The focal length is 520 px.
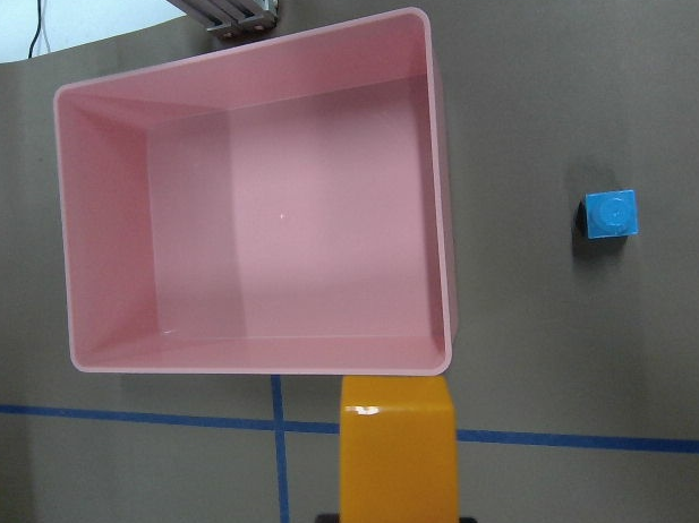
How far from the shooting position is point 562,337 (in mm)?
410

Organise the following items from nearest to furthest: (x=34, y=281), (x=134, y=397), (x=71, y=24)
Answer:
(x=134, y=397)
(x=34, y=281)
(x=71, y=24)

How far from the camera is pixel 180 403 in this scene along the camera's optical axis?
53.3 centimetres

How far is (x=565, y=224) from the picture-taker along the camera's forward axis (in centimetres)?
40.7

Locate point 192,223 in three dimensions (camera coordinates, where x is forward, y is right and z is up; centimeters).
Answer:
(52.1, -15.6, 3.8)

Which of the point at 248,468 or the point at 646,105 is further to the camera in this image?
the point at 248,468

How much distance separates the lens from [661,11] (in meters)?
0.38

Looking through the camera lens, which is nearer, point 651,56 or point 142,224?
point 651,56

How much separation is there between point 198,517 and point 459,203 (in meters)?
0.40

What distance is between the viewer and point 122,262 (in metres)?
0.50

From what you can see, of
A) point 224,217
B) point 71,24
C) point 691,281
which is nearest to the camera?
point 691,281

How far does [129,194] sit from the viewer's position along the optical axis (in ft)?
1.69

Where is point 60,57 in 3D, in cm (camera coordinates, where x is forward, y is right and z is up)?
(57.8, -31.8, 22.6)

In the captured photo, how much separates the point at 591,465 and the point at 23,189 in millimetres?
642

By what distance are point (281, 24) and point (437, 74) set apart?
17.8 cm

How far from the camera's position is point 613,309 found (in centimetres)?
39.7

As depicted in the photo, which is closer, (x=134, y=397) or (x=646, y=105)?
(x=646, y=105)

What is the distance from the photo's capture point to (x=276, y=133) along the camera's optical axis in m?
0.49

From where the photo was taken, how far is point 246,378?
507mm

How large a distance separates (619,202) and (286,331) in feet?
0.97

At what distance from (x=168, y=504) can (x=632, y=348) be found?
1.530 ft

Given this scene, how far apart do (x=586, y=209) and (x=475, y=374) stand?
158mm

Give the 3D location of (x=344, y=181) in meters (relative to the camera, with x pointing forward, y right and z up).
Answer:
(0.465, -0.004, 0.071)
